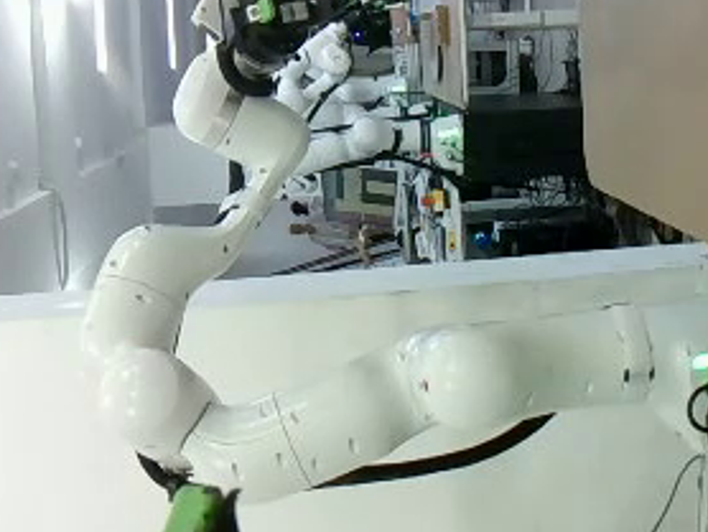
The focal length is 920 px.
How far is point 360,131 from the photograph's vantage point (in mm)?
3174

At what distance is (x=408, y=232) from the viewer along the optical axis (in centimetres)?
378.8

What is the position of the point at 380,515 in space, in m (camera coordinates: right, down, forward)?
(0.053, 0.590, 2.112)

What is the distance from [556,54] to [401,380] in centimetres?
331.6

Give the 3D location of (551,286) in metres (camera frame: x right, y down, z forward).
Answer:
(0.443, 0.047, 2.029)

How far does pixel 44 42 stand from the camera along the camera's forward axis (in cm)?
406.2

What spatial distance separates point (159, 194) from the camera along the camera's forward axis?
6.001 m

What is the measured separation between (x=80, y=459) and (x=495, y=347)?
1408mm

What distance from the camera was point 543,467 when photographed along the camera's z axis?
6.959ft

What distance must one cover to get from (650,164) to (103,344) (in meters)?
0.622

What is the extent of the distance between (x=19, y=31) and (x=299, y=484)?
11.089 ft

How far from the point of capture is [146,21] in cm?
565.3

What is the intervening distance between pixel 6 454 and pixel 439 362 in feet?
4.831

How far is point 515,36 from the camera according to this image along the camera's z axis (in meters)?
4.009

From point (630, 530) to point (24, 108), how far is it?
3.011 metres

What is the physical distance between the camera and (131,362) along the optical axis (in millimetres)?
960

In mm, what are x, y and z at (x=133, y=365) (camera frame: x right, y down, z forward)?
(-237, 106, 957)

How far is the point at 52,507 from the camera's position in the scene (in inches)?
81.25
